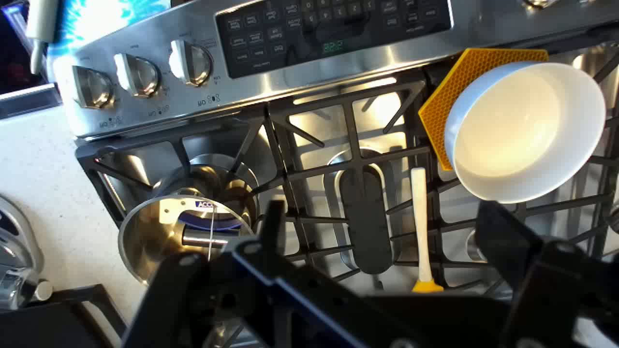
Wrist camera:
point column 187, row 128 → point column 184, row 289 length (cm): 42.4
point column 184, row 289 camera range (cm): 9.5
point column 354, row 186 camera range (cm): 57.5
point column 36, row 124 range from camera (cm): 51.1
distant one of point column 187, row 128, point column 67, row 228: point column 67, row 228
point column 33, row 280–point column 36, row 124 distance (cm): 25.9
